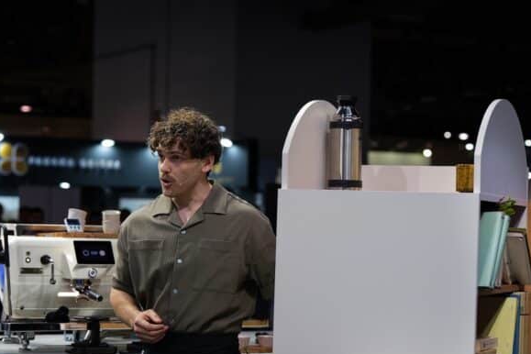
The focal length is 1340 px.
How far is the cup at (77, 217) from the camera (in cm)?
540.0
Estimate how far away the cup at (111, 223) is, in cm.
540.0
